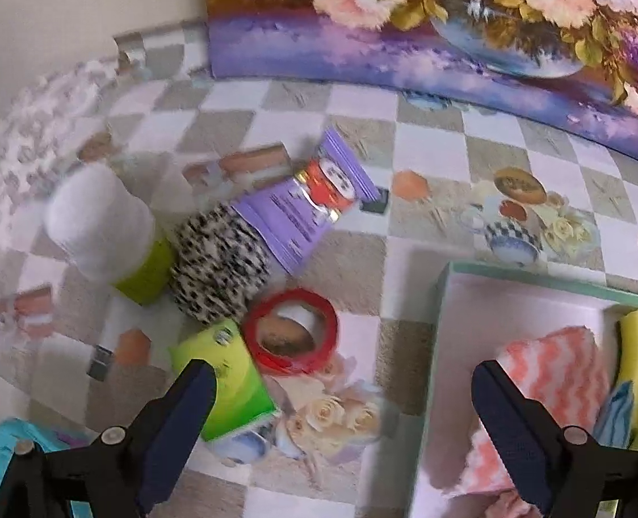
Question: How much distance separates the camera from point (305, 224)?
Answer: about 0.228 m

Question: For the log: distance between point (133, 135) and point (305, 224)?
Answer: about 0.233 m

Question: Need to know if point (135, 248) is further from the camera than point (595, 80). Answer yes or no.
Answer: no

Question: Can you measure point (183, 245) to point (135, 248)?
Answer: about 0.042 m

